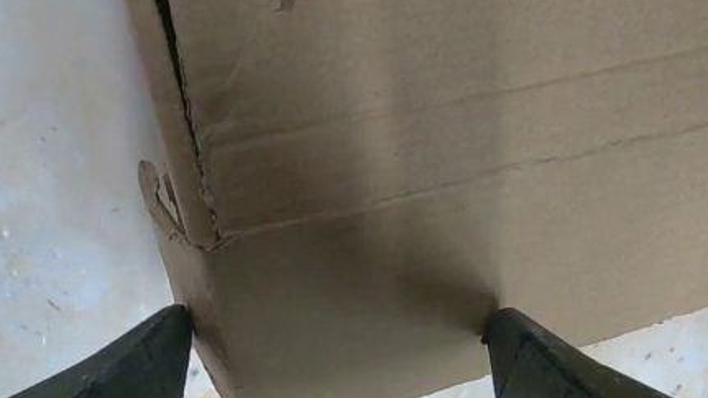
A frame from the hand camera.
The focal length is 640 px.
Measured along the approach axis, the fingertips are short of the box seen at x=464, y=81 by 1.9cm.
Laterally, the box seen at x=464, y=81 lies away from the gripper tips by 2.2cm to the right.
